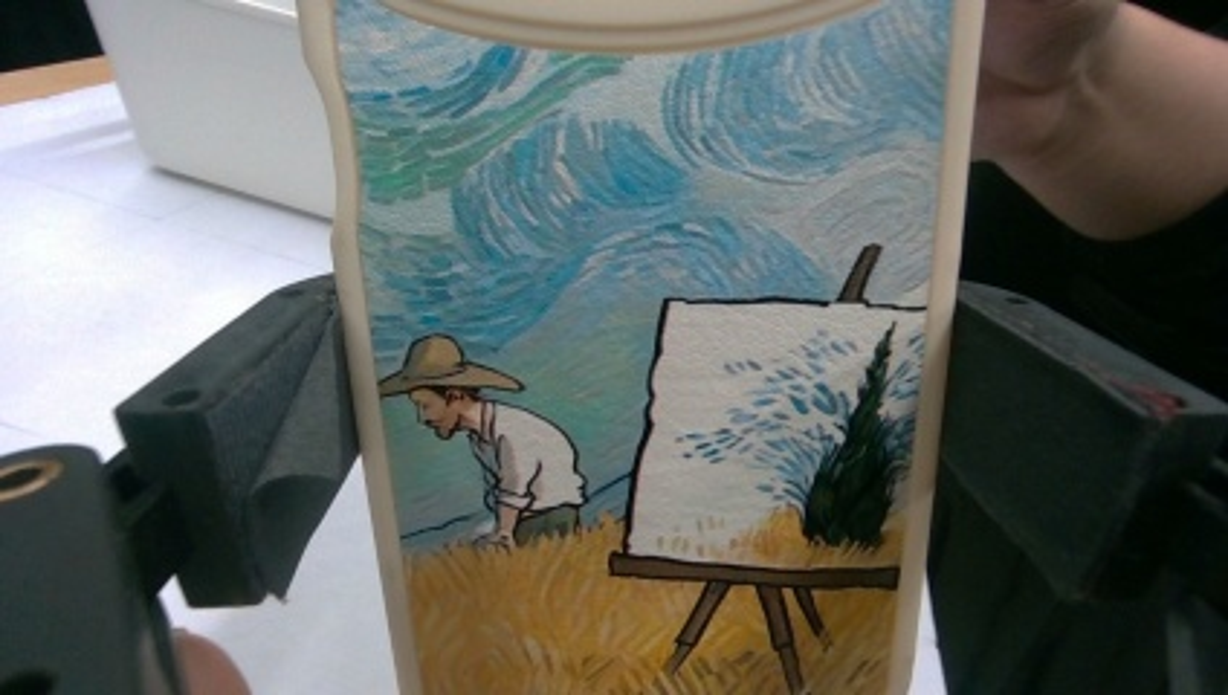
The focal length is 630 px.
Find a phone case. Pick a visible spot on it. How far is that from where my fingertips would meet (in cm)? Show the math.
Where the fingertips would meet: pixel (642, 320), depth ~ 10.8 cm
Phone case: pixel (650, 180), depth ~ 7.2 cm
Forward = object depth - fingertip depth = 7.2 - 10.8 = -3.6 cm
Right of the fingertips ~ -0.1 cm
Down from the fingertips ~ -1.4 cm
Total distance = sqrt(forward**2 + right**2 + down**2) = sqrt((-3.6)**2 + (-0.1)**2 + (-1.4)**2) = 3.9 cm
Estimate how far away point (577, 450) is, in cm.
8.0
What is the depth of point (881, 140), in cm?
7.3
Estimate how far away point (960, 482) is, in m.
0.08
